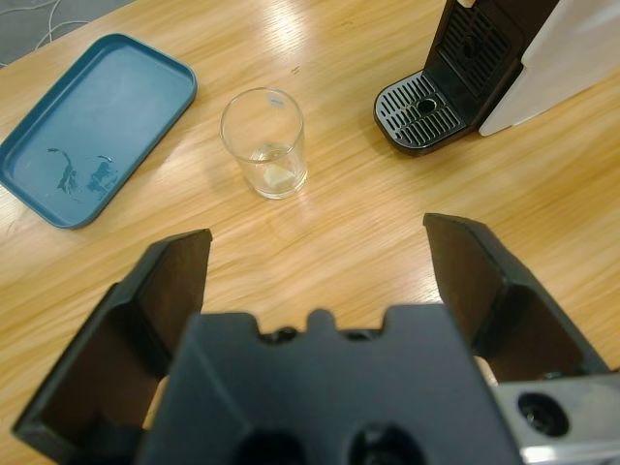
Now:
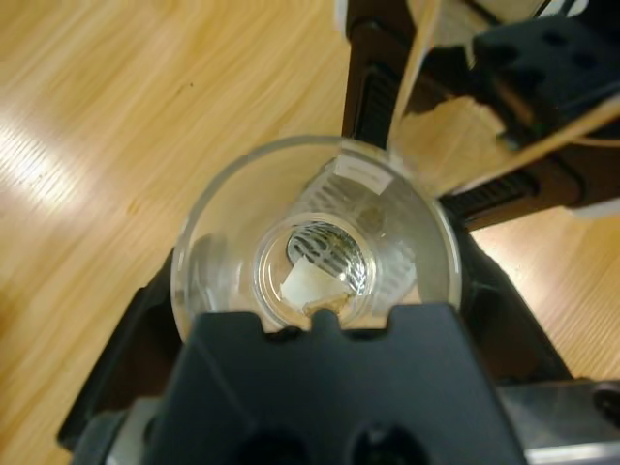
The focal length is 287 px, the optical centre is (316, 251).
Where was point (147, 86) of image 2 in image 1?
[327, 16]
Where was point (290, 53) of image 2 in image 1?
[412, 23]
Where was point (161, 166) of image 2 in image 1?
[318, 55]
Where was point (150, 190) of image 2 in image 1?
[308, 64]
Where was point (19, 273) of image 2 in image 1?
[219, 81]
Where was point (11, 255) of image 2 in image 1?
[218, 71]
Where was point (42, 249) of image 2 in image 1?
[237, 74]
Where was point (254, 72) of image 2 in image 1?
[388, 26]
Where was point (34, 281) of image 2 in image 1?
[226, 87]
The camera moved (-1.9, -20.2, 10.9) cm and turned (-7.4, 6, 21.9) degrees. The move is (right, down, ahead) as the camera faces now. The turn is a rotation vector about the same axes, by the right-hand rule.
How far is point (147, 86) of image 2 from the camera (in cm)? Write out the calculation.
Same point in image 1: (327, 16)
Lens distortion: small
With the camera's turn undone = (327, 16) rotated by (7.4, -6, -21.9) degrees = (188, -37)
Disparity in y = -37 − 86 = -123 px
Pixels from centre = -37 − 251 = -288 px
Depth = (focal length × move down − pixels from centre × move ahead) ÷ disparity = (287 × (-20.2) − (-288) × 10.9) ÷ (-123) = (-5797.4 − (-3139.2)) ÷ (-123) = -2658.2 ÷ (-123) = 21.6 cm
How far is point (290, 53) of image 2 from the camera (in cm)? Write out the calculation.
Same point in image 1: (412, 23)
Lens distortion: small
With the camera's turn undone = (412, 23) rotated by (7.4, -6, -21.9) degrees = (282, -57)
Disparity in y = -57 − 53 = -110 px
Pixels from centre = -57 − 251 = -308 px
Depth = (focal length × move down − pixels from centre × move ahead) ÷ disparity = (287 × (-20.2) − (-308) × 10.9) ÷ (-110) = (-5797.4 − (-3357.2)) ÷ (-110) = -2440.2 ÷ (-110) = 22.2 cm
